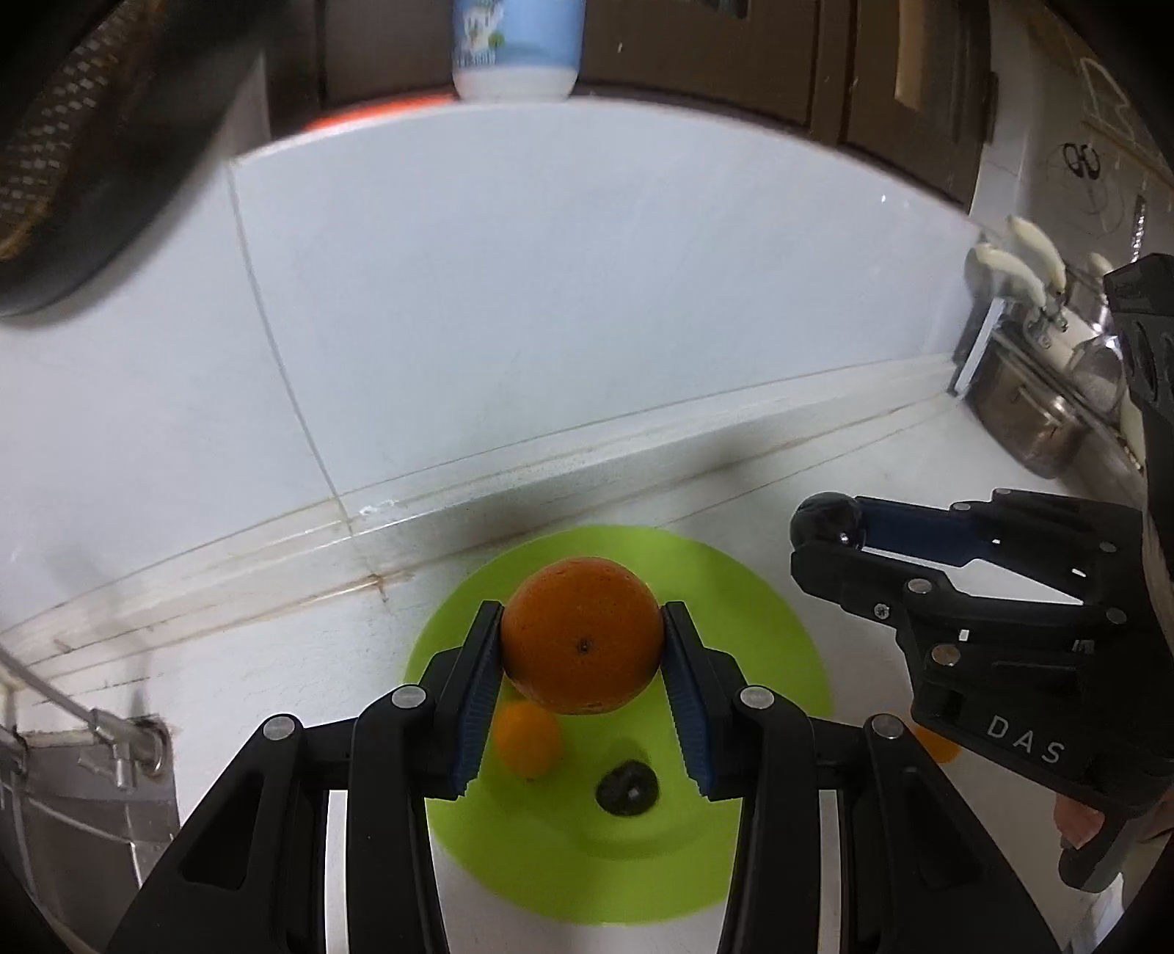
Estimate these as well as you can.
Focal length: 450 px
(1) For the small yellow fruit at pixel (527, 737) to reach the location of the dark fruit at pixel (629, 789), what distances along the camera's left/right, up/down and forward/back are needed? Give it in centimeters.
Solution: 4.4 to the right, 2.1 down, 1.2 back
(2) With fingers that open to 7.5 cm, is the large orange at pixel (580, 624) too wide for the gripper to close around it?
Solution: no
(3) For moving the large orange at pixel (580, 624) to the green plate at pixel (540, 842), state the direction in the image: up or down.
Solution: down
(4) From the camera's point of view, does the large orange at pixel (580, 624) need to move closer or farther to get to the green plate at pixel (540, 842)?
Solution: farther
